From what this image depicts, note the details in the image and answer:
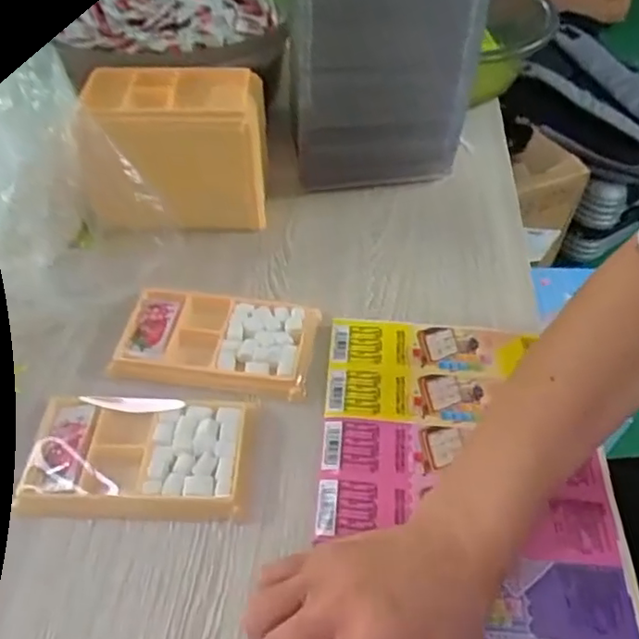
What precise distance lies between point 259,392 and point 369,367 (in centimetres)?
7.6

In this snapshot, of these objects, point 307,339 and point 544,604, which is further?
point 307,339

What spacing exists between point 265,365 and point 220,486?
0.089 m

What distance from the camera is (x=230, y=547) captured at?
344mm

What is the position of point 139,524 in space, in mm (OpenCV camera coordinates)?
(-105, 119, 354)

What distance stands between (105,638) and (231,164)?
1.100 feet

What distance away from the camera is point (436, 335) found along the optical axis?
0.436 metres

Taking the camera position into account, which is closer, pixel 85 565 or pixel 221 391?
pixel 85 565

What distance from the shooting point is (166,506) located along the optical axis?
35.1cm

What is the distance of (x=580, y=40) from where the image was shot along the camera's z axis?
55.38 inches

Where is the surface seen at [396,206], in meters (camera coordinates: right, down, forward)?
(0.075, -0.110, 0.594)

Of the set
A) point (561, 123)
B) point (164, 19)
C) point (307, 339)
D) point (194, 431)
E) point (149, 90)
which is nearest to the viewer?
point (194, 431)

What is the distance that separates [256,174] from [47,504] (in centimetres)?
28.2

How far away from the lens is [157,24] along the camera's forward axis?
2.219 feet

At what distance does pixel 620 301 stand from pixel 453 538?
0.164 metres

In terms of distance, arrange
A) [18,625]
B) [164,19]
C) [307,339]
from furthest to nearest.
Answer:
[164,19] → [307,339] → [18,625]

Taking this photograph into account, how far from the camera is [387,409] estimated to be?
39.4 cm

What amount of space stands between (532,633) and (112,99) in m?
0.463

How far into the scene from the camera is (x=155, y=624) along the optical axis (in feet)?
1.052

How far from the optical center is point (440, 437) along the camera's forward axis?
0.384 m

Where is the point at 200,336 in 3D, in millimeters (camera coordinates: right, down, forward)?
(-85, 12, 434)

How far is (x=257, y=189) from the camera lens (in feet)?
1.629

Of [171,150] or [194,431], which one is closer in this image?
[194,431]
